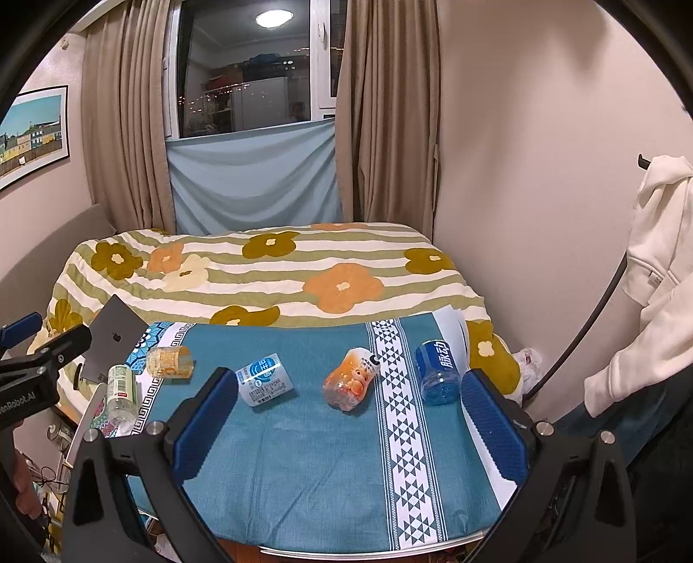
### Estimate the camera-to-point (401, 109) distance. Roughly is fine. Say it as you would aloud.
one hundred seventeen centimetres

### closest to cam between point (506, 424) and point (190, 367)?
point (506, 424)

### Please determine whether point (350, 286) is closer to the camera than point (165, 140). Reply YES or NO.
YES

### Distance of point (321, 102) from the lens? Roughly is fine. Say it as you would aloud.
one hundred twenty-four centimetres

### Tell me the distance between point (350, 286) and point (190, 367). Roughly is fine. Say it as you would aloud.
sixty-four centimetres

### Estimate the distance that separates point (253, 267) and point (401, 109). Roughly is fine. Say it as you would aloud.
one hundred thirteen centimetres

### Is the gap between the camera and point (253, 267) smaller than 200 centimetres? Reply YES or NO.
YES

